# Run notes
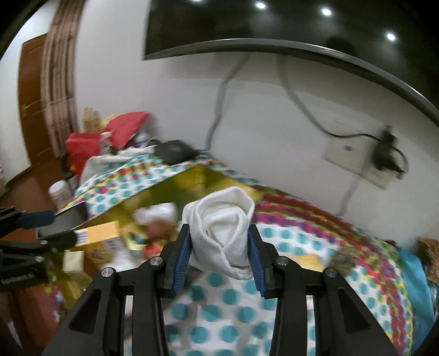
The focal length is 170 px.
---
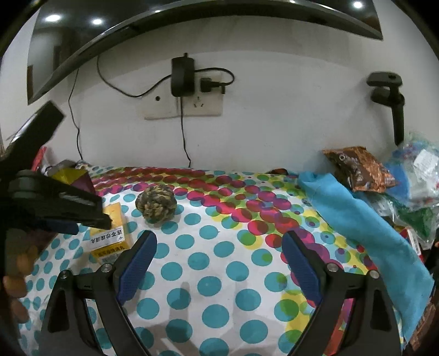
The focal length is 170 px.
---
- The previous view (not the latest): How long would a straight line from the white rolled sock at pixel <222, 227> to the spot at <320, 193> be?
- 34.2 cm
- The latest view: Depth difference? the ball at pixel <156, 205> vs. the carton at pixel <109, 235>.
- 3.7 cm
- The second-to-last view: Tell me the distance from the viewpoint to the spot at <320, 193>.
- 34.1 cm
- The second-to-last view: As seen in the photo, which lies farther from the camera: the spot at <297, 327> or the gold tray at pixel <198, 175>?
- the gold tray at pixel <198, 175>
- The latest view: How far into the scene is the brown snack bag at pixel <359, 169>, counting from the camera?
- 19.5 cm
